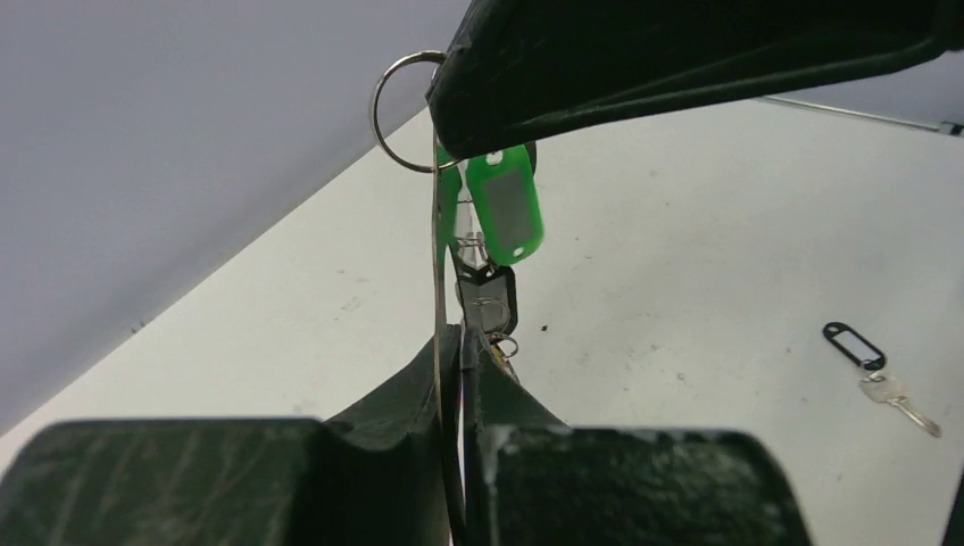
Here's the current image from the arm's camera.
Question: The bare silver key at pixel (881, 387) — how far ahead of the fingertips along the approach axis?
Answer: around 0.090 metres

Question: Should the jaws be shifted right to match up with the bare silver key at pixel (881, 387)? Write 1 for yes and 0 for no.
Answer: 1

